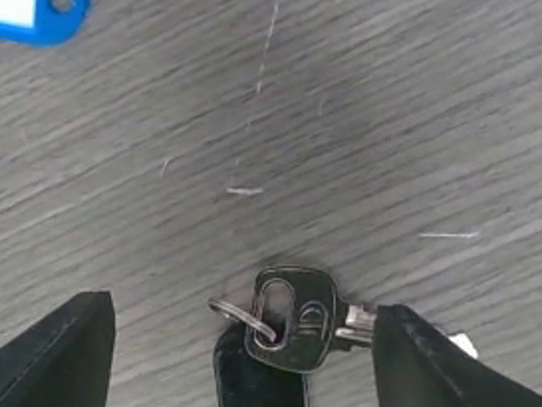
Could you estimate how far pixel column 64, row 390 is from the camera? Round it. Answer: It's 11cm away.
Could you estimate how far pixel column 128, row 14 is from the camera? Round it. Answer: It's 18cm away.
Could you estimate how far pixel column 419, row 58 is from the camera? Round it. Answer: It's 17cm away.
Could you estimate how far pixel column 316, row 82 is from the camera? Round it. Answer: It's 17cm away.
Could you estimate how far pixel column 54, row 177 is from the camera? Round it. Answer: It's 19cm away.
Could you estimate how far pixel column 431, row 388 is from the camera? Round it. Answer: It's 10cm away.
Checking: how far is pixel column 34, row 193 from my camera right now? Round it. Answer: 19cm or so.
